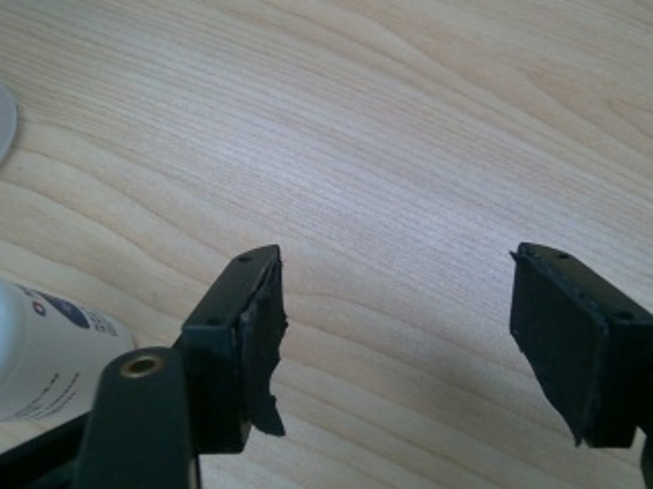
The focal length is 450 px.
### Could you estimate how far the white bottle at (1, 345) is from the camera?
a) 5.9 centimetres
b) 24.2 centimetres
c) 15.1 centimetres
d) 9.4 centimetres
d

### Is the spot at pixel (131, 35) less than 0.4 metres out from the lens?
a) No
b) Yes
b

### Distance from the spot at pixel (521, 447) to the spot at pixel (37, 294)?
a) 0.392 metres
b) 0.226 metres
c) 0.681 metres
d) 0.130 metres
d

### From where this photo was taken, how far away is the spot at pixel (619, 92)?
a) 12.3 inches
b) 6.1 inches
b

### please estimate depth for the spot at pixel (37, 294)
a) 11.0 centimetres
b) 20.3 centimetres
a

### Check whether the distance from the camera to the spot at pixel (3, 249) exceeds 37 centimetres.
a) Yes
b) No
b

